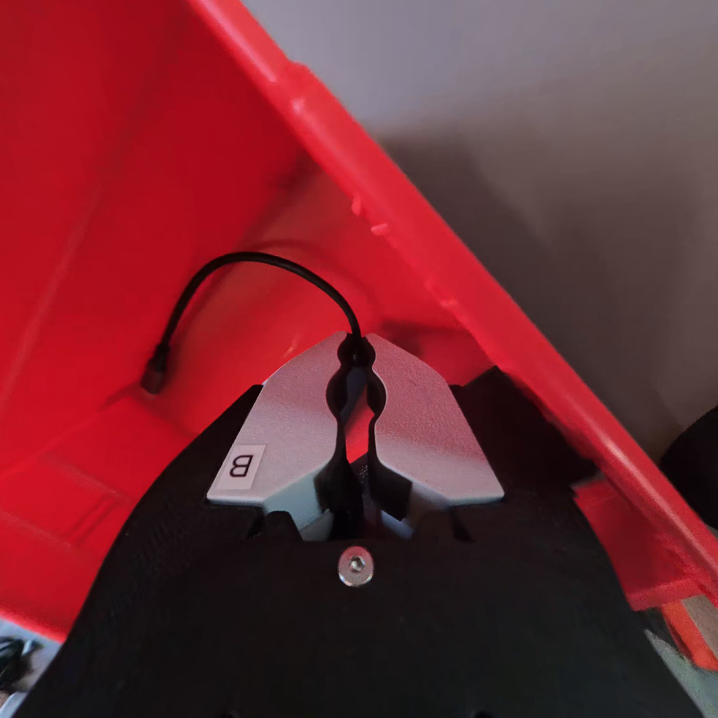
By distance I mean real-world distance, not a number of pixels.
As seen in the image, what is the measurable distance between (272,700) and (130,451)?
188 mm

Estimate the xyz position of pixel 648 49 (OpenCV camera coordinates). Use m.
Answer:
(0.097, -0.104, 0.101)

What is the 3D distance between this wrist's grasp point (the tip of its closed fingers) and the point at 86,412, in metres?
0.15

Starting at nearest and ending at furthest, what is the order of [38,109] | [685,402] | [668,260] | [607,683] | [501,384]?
1. [607,683]
2. [38,109]
3. [501,384]
4. [668,260]
5. [685,402]

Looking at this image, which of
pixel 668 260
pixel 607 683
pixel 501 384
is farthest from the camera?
pixel 668 260

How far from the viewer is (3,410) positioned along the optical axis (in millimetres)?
121

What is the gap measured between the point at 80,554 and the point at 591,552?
0.20 m

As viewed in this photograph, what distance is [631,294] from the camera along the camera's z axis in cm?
13.8

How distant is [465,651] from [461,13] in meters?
0.17

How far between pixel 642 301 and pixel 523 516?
0.451ft

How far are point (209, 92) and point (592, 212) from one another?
145mm

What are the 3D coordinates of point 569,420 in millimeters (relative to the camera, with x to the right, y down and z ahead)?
(47, 14, 67)

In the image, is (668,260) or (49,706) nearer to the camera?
(49,706)

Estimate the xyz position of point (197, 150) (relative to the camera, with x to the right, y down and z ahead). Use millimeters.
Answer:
(-52, -67, 97)

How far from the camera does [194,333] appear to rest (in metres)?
0.17

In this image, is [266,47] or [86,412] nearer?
[266,47]

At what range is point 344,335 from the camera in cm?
12.5

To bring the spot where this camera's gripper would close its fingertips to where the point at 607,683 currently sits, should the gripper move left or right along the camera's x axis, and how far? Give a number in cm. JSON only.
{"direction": "right", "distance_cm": 3.2}

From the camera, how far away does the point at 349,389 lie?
0.16 metres

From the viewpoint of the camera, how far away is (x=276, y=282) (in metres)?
0.15

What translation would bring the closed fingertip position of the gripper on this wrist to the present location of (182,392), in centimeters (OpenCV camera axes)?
(-10.9, 2.6, 3.4)

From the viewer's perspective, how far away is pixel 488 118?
0.11 meters

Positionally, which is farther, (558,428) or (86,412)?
(86,412)

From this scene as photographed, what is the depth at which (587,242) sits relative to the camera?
0.13 metres

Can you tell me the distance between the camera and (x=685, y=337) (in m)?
0.14

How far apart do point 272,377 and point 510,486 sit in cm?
7.8

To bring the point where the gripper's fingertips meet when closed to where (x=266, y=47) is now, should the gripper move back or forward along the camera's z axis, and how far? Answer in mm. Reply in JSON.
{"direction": "back", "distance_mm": 107}
